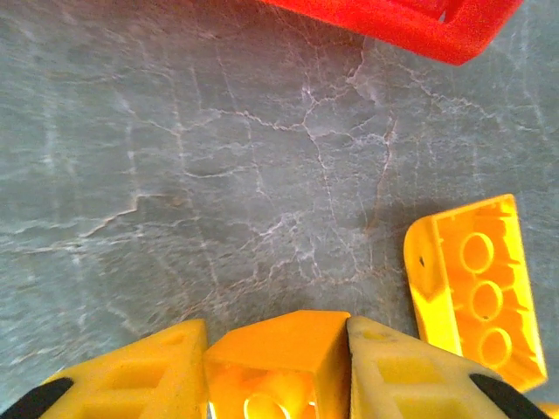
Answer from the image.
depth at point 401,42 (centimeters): 9
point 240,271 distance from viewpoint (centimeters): 11
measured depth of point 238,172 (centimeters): 11
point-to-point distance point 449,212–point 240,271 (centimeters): 7
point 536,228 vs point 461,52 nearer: point 461,52
